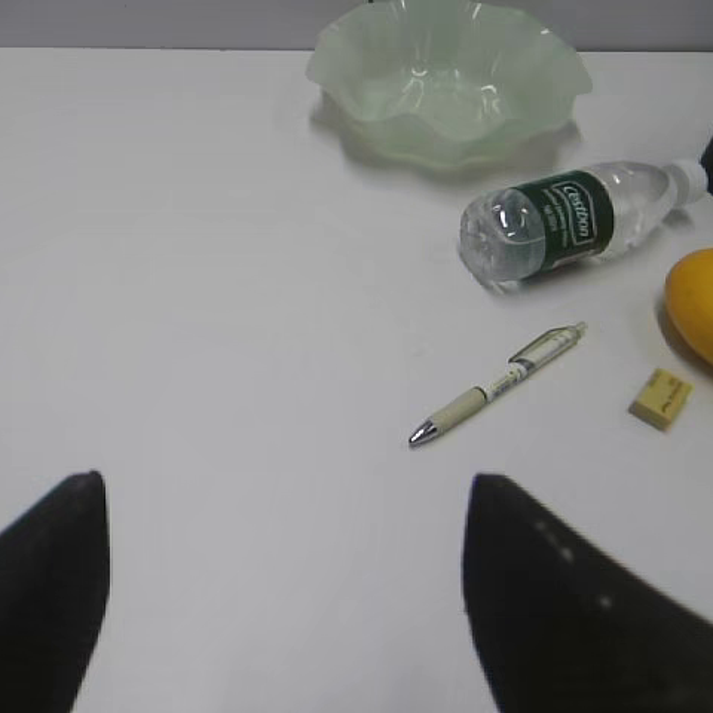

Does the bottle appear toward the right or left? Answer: Right
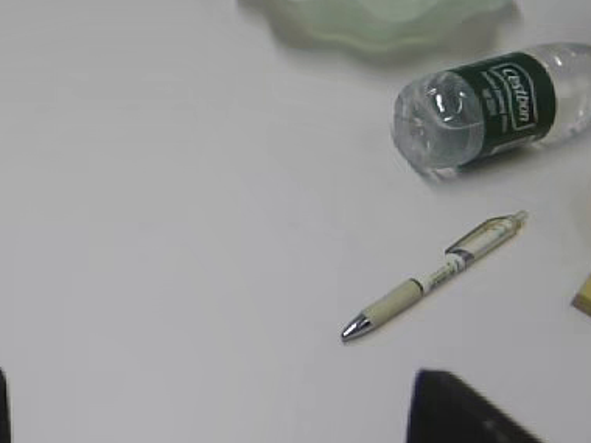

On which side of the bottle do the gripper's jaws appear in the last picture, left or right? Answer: Left
